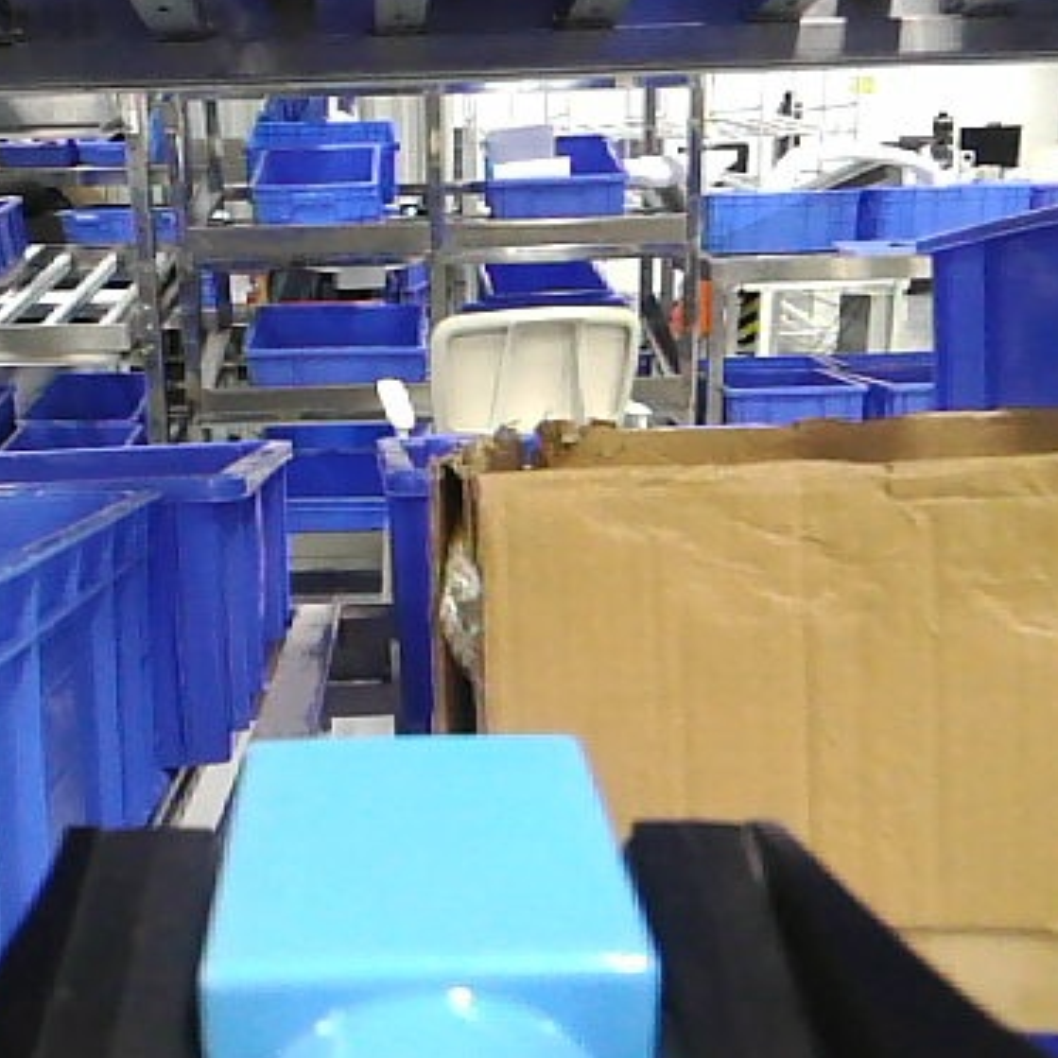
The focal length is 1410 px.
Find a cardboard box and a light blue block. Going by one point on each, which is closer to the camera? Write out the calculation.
Cardboard box: pixel (999, 650), depth ≈ 42.1 cm
Light blue block: pixel (432, 962), depth ≈ 8.9 cm
Compare the depths: 8.9 < 42.1
Closer to the camera: light blue block
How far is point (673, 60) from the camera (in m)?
1.032
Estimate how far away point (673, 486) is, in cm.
43.2
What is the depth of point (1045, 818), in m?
0.427
